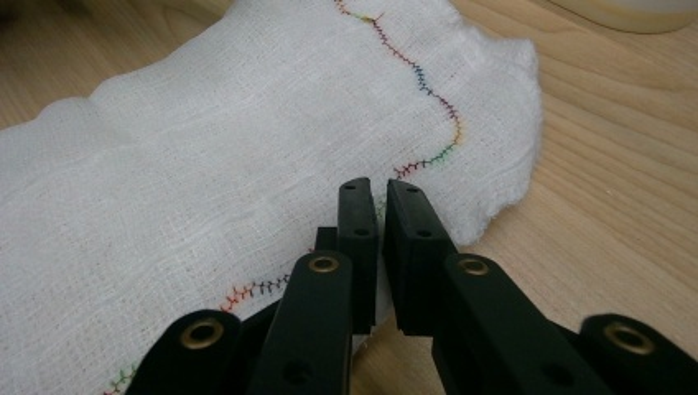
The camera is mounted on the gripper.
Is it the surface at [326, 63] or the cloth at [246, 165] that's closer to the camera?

cloth at [246, 165]

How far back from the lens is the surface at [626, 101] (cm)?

14.1

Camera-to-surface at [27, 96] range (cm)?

15.3

